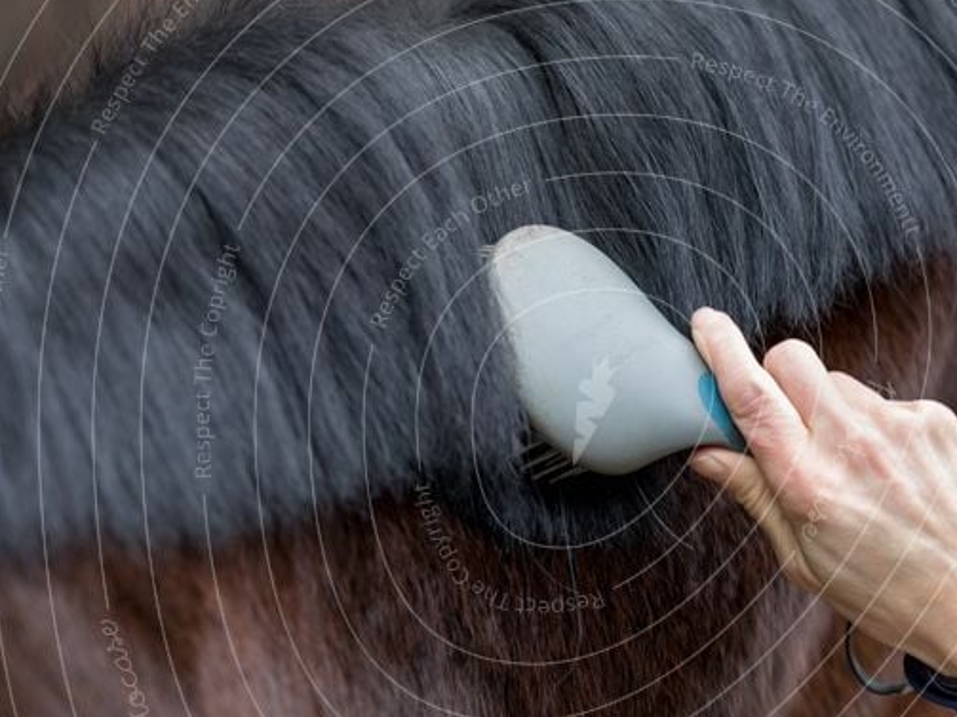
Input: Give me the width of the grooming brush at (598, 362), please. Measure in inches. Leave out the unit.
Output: 2.6
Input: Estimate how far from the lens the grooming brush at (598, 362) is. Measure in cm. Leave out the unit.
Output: 91.3
